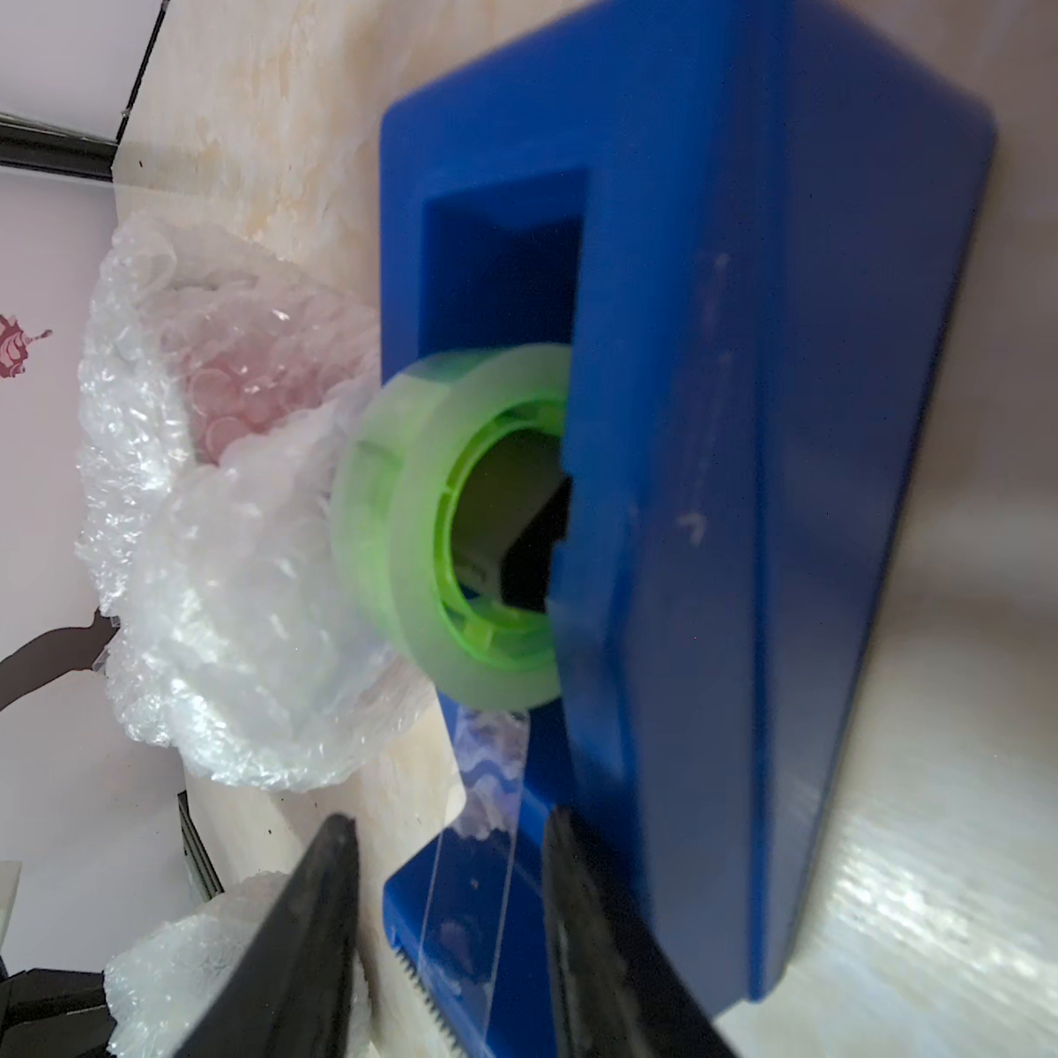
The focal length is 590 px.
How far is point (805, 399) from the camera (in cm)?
7.2
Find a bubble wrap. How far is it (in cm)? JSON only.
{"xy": [227, 372], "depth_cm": 12.6}
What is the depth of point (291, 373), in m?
0.12
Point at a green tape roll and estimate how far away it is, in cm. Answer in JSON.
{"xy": [463, 398], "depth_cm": 7.7}
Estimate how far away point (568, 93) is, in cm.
6.3
